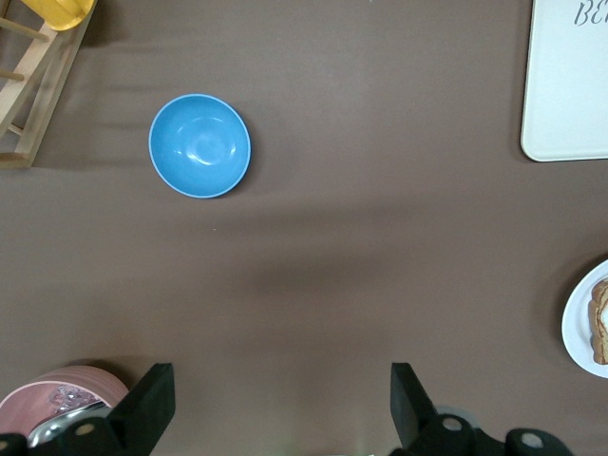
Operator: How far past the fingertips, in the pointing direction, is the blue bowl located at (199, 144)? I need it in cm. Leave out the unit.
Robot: 37.2
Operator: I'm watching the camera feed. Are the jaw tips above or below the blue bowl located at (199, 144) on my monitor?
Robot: below
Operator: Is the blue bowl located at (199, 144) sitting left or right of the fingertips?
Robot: left
